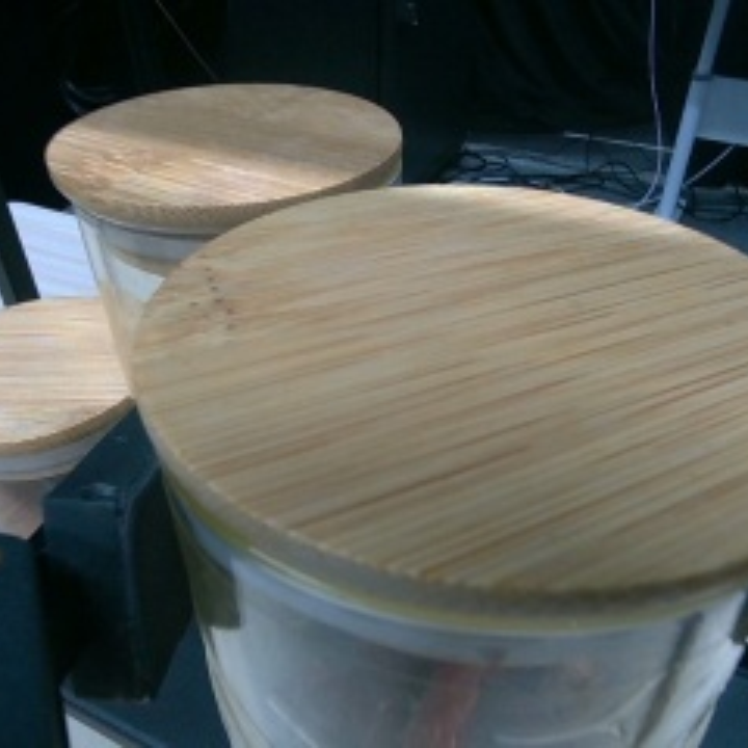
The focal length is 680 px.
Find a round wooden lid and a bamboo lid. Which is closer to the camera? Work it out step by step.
Round wooden lid: at (185, 160), depth ≈ 11.8 cm
Bamboo lid: at (10, 391), depth ≈ 17.0 cm
Comparison: 11.8 < 17.0
Answer: round wooden lid
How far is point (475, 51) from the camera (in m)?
2.02
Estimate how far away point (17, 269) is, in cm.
25.1
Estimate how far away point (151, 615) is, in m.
0.07
